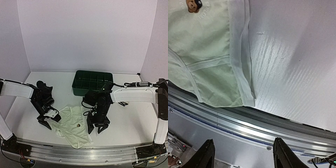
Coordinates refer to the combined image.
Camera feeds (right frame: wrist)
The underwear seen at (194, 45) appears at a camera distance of 13.0 cm.
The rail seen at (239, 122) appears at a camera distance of 19.9 cm.
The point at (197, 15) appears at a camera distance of 10.3 cm.
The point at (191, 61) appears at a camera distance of 14.7 cm.
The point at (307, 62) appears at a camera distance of 11.3 cm.
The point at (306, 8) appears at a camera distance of 8.1 cm.
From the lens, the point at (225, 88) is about 16.5 cm away.
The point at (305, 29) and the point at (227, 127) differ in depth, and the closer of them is the point at (305, 29).
